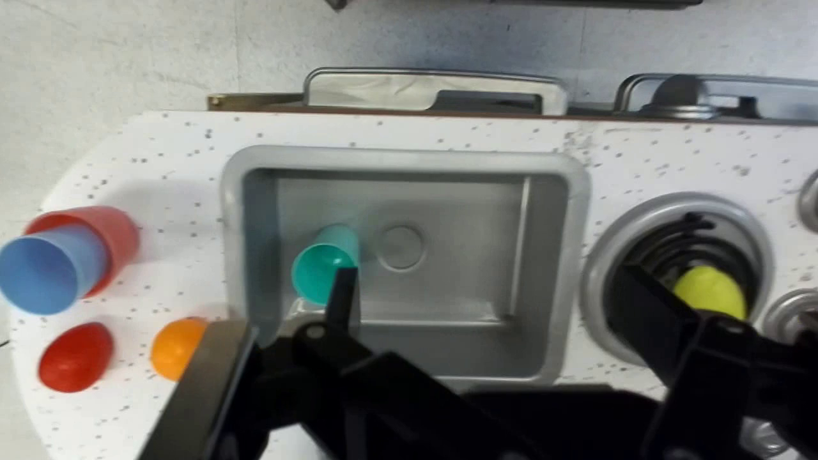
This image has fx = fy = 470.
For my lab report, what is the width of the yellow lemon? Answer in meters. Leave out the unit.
0.028

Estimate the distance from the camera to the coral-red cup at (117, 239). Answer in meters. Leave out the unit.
0.307

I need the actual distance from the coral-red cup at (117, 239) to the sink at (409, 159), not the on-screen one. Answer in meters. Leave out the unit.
0.199

